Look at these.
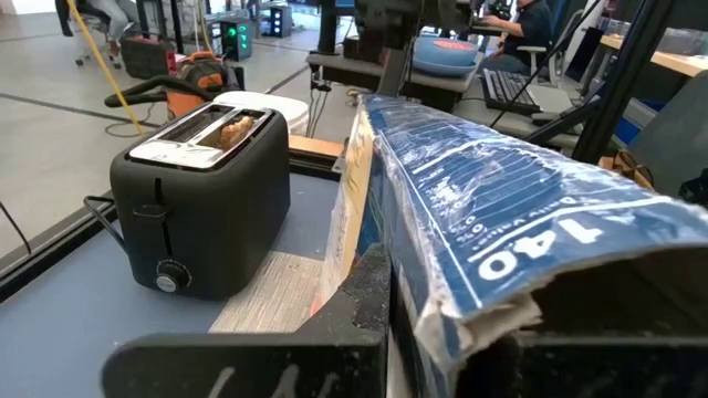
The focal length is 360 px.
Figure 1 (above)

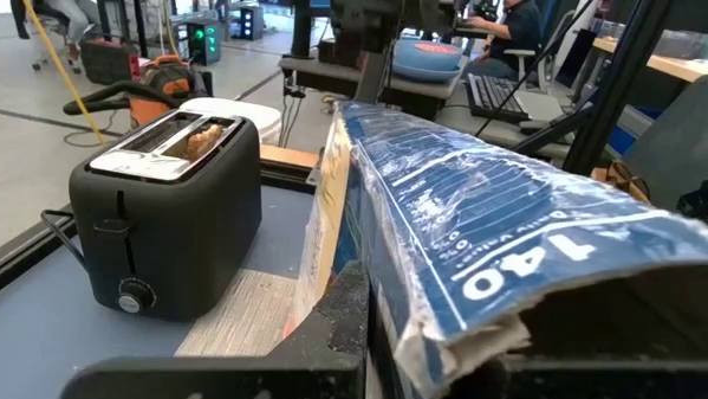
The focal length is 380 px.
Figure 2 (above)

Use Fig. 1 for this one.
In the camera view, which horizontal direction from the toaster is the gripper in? Right.
